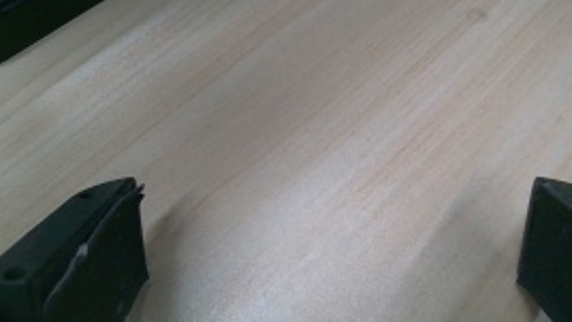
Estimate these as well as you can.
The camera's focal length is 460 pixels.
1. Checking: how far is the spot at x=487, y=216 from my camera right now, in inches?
4.3 inches
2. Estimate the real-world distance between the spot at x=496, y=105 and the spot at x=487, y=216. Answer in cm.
3.3 centimetres
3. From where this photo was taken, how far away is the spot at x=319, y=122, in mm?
121 millimetres
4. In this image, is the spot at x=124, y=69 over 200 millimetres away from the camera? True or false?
false
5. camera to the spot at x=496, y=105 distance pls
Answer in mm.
124 millimetres
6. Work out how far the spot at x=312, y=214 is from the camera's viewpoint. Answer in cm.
10.8 centimetres
